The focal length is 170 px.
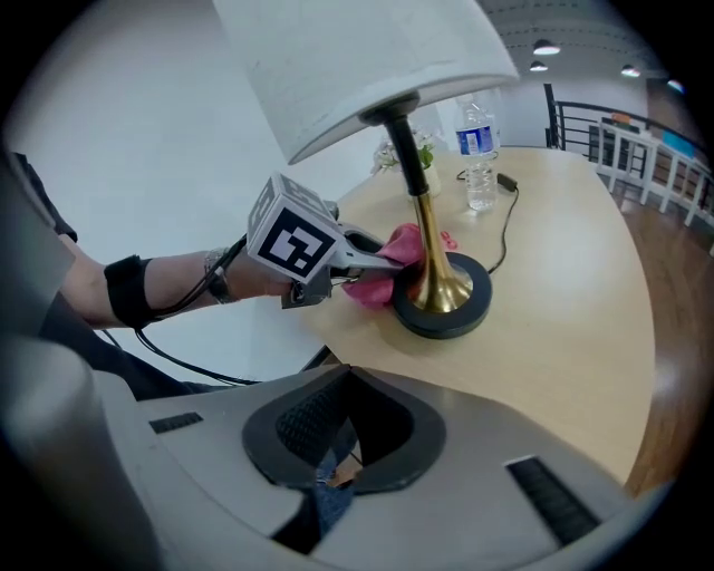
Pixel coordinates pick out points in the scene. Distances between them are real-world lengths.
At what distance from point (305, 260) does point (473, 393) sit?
208 mm

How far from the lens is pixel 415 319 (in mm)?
192

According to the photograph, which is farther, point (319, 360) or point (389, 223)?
point (319, 360)

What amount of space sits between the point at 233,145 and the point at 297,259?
0.73 metres

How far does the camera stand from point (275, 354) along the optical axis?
0.85m

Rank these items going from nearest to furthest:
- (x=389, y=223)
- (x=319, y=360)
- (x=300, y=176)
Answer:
(x=389, y=223) → (x=300, y=176) → (x=319, y=360)

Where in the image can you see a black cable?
[503, 240]

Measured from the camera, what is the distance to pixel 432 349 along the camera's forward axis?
17.8 cm

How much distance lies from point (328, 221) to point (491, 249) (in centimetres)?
25.8

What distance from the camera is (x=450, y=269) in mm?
176

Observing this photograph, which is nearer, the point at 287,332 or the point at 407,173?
the point at 407,173

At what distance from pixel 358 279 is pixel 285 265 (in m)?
0.10

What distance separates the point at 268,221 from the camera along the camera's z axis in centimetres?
11.5

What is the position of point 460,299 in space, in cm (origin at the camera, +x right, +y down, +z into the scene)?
(12.4, 1.7, 17.5)

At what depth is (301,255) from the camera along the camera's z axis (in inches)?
5.63

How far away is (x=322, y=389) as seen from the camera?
0.251 ft

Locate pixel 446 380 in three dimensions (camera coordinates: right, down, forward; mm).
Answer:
(99, 101, 149)

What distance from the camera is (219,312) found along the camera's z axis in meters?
0.62
